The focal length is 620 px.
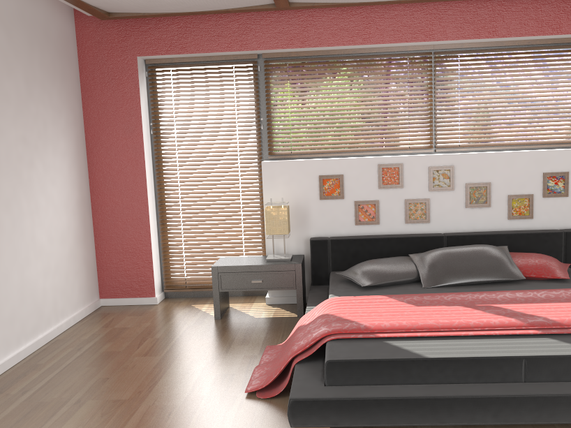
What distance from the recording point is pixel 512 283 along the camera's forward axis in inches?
167

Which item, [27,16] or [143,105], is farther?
[143,105]

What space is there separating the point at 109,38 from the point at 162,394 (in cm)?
314

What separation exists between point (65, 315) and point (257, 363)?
71.6 inches

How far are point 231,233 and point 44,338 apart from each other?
5.88ft

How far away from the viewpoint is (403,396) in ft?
8.94

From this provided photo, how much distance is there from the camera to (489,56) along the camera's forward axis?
512 cm

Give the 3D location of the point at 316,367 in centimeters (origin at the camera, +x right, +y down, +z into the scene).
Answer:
(16, 79, 314)

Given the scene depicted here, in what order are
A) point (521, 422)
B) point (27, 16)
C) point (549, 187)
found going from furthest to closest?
1. point (549, 187)
2. point (27, 16)
3. point (521, 422)

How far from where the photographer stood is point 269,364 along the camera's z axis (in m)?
3.57

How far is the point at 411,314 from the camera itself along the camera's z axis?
3.41m

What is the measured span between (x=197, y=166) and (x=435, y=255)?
227 centimetres

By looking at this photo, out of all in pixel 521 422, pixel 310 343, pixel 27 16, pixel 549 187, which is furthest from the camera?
pixel 549 187

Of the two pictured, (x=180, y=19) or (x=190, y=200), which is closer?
(x=180, y=19)

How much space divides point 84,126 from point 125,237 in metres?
0.99

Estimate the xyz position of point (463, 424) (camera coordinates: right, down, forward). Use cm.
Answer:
(79, 94, 271)

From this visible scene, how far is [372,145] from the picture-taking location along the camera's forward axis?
5291 millimetres

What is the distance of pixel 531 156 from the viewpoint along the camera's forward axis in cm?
492

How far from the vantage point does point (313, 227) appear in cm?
513

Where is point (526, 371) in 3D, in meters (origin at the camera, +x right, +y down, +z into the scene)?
(1.11, 0.73, 2.81)

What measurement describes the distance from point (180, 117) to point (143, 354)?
2.19 m

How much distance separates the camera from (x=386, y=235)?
195 inches

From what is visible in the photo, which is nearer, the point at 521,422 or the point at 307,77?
the point at 521,422
